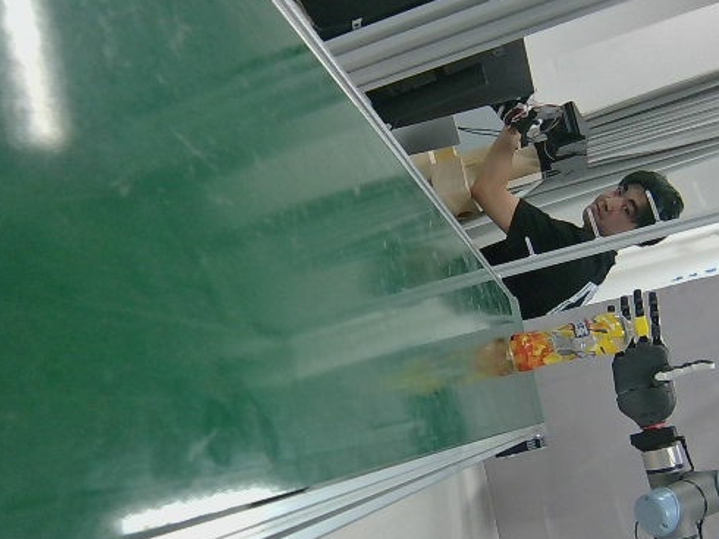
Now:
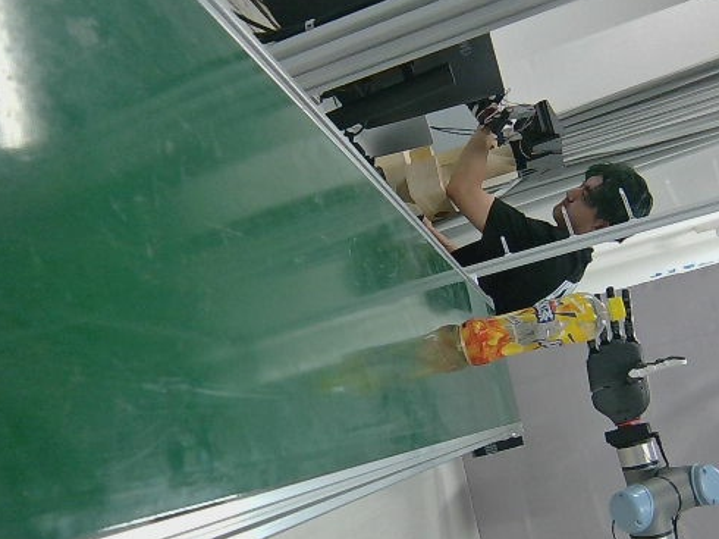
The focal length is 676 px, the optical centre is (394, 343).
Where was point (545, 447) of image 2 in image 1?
[566, 449]
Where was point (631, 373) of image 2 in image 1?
[658, 376]
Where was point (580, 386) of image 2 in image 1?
[605, 388]
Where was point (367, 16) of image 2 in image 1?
[412, 16]
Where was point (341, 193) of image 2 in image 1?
[381, 187]
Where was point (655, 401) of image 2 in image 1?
[680, 405]
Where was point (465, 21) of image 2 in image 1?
[512, 22]
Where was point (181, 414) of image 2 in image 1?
[261, 404]
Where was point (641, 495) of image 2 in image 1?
[667, 498]
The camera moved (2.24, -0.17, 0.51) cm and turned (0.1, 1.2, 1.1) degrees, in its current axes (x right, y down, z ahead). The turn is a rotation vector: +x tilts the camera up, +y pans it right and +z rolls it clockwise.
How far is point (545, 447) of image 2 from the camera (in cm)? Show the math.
Match in image 1: (566, 449)
Lens distortion: small
With the camera's turn undone = (566, 449) rotated by (-0.1, -1.2, -1.1) degrees = (553, 446)
Parallax in x = 553 - 545 = 8 px, too small to triangulate
Estimated depth ≈ 167.6 cm
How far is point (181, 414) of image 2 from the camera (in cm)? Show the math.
Match in image 1: (261, 404)
Lens distortion: small
With the camera's turn undone = (261, 404) rotated by (-0.1, -1.2, -1.1) degrees = (247, 408)
Parallax in x = 247 - 181 = 66 px
Pixels from centre = 247 - 394 = -147 px
Depth = (focal length * move right - pixels from centre * move ahead) / parallax = (676 * 2.24 - (-147) * 0.51) / 66 = (1514.24 - (-74.97)) / 66 = 1589.21 / 66 = 24.1 cm
